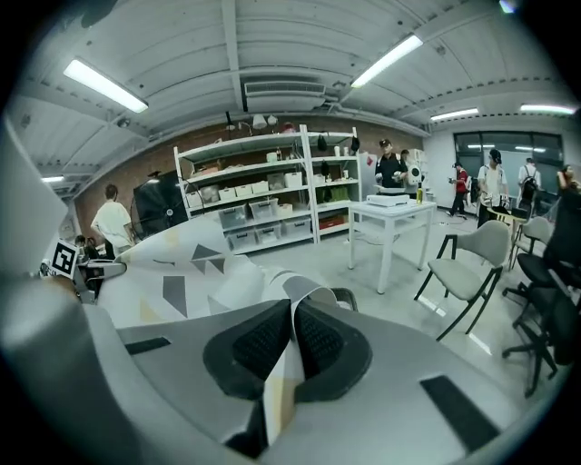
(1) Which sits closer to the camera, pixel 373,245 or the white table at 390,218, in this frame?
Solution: The white table at 390,218 is nearer the lens.
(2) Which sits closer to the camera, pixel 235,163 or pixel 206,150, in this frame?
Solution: Pixel 206,150 is nearer the lens.
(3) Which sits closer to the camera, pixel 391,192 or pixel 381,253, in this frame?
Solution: Pixel 391,192 is nearer the lens.
